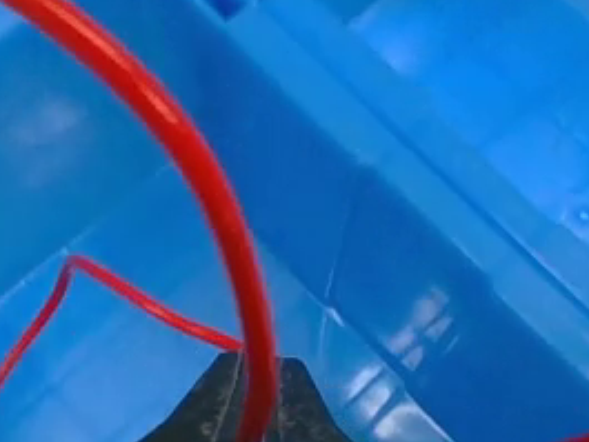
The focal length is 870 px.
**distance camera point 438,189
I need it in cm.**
18.6

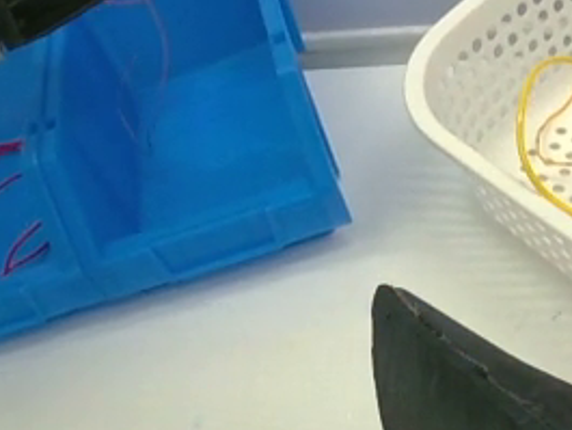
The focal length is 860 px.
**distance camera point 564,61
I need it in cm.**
51.8

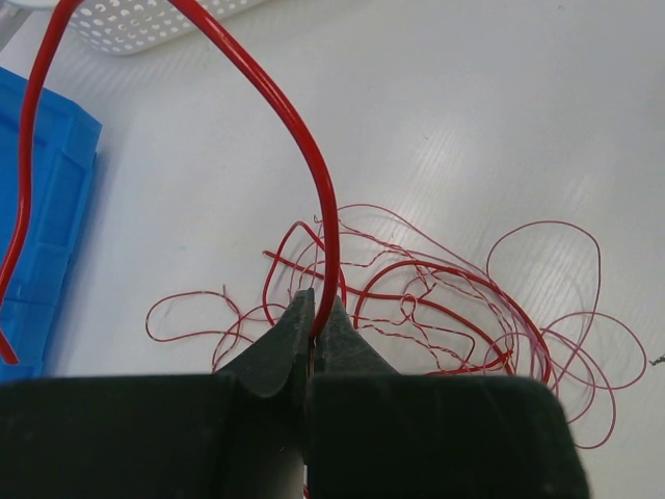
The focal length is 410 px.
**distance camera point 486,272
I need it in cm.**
29.6

